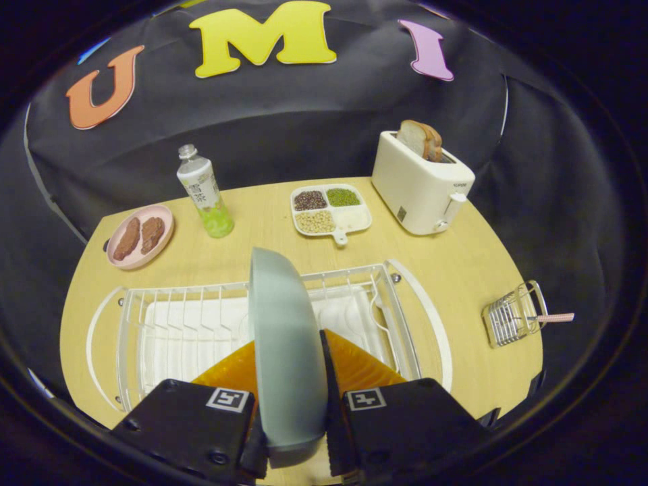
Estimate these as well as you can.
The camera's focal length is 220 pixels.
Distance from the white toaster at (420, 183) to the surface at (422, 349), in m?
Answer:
Roughly 0.321 metres.
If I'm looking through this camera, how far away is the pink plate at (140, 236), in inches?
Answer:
Roughly 15.2 inches.
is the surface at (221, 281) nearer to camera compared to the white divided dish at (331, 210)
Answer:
Yes.
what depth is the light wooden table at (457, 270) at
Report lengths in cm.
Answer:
Roughly 40.3 centimetres.
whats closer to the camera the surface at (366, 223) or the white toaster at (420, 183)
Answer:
The white toaster at (420, 183).
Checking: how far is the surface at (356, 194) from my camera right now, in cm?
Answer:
Roughly 52.8 centimetres.
